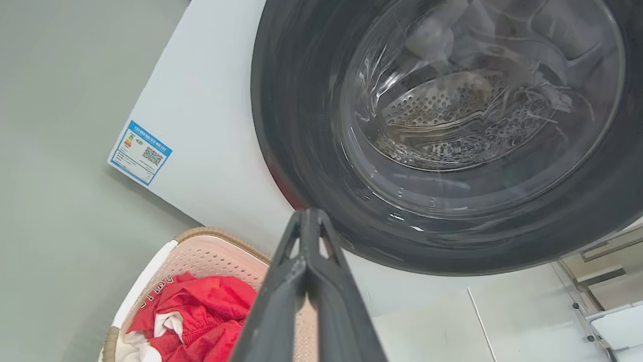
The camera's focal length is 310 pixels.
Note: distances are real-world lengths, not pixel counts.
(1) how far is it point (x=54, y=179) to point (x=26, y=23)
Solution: 0.32 m
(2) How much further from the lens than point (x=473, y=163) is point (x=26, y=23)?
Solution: 0.09 m
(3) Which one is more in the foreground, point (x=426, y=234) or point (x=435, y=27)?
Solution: Point (x=435, y=27)
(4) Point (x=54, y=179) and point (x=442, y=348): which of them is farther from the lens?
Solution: Point (x=442, y=348)
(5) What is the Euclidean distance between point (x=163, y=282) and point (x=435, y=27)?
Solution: 0.47 m
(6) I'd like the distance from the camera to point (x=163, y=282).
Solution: 0.43 m
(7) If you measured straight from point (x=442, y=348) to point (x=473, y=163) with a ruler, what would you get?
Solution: 0.90 m
